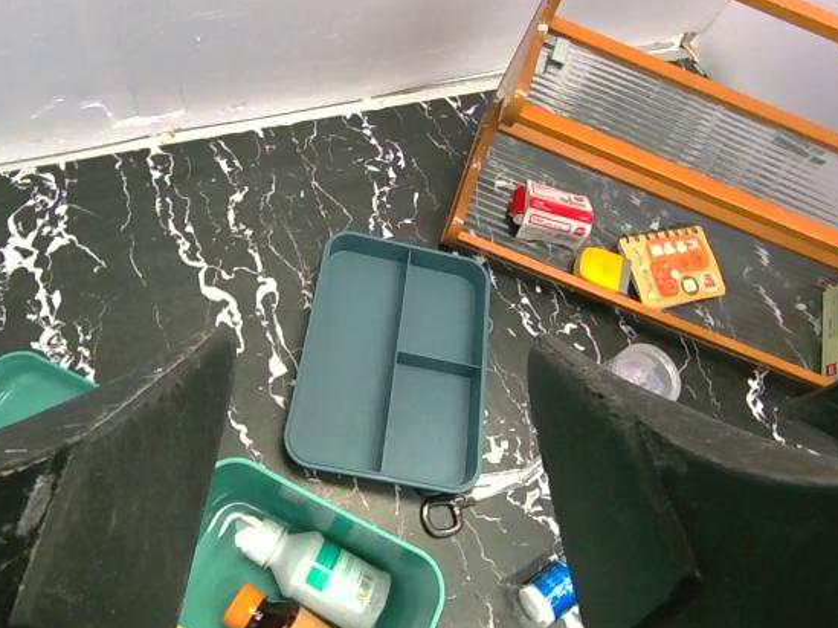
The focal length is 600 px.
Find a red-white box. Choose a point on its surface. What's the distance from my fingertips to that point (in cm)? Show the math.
Where the fingertips would meet: at (376, 346), depth ~ 14.9 cm
Red-white box: at (545, 213), depth ~ 59.8 cm
Forward = object depth - fingertip depth = 59.8 - 14.9 = 44.9 cm
Right of the fingertips ~ 16.3 cm
Down from the fingertips ~ -7.6 cm
Straight-line distance = sqrt(forward**2 + right**2 + down**2) = sqrt(44.9**2 + 16.3**2 + (-7.6)**2) = 48.4 cm
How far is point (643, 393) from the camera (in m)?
0.102
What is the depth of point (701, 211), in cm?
67.2
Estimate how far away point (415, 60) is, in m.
0.679
